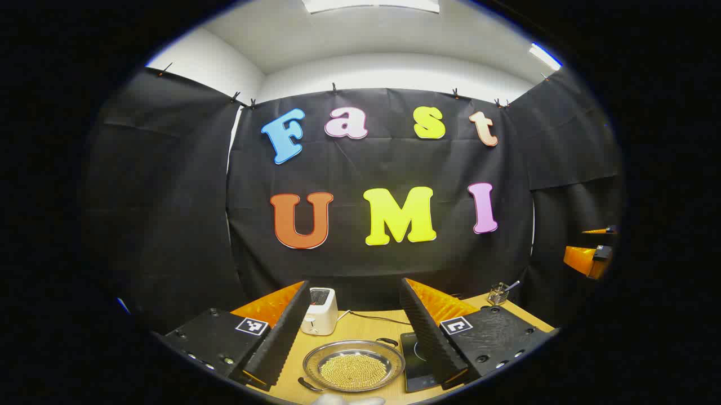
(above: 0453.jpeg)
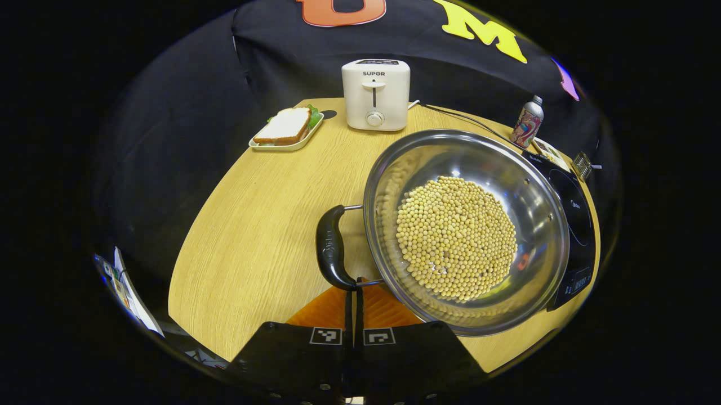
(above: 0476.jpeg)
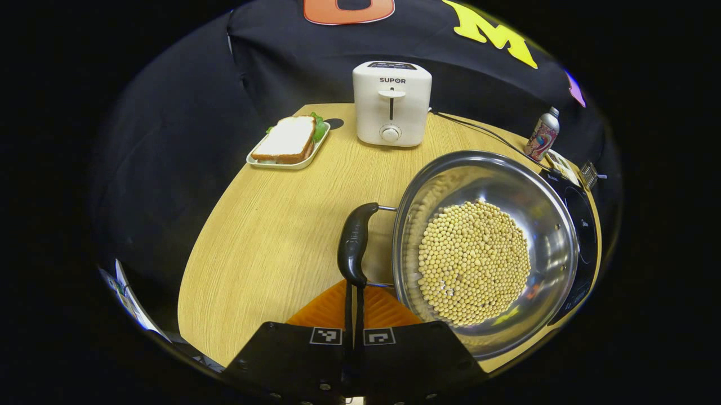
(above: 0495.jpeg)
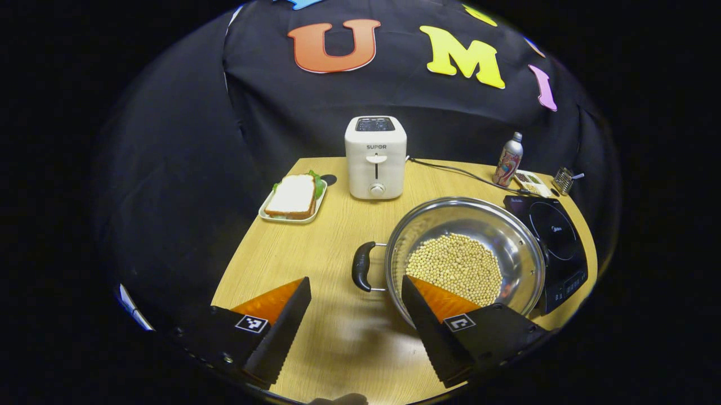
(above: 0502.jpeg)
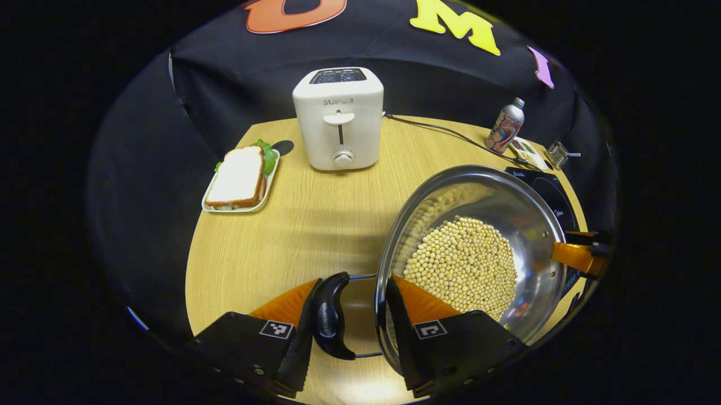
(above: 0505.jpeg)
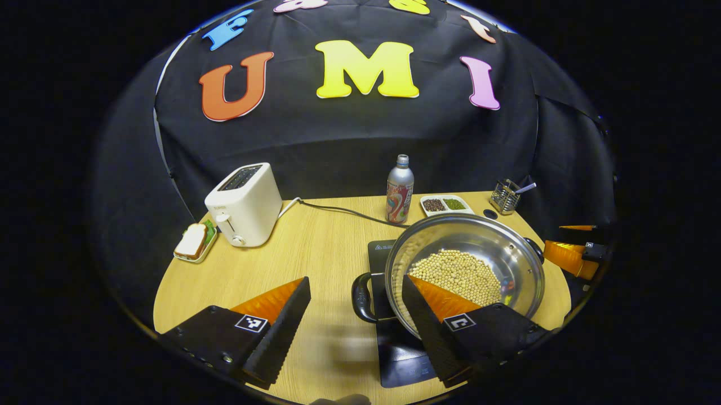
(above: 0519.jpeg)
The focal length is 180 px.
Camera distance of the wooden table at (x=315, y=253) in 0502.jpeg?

~295 mm.

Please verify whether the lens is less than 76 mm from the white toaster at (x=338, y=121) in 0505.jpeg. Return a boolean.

False

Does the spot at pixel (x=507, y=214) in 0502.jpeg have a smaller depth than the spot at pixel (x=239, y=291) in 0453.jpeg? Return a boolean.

True

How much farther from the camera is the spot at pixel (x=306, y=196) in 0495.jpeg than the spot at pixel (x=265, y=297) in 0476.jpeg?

85 mm.

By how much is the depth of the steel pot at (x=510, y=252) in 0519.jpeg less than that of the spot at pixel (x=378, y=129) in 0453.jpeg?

515 mm.

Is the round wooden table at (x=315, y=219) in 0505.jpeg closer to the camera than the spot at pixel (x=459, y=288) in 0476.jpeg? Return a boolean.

False

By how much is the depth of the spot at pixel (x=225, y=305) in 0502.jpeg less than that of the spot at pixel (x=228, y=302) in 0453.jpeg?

397 mm.

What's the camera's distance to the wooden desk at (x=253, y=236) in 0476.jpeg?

~206 mm.

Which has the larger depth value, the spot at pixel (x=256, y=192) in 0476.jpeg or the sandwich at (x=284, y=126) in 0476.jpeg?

The sandwich at (x=284, y=126) in 0476.jpeg.

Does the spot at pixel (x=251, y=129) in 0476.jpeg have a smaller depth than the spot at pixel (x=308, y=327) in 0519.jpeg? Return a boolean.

False

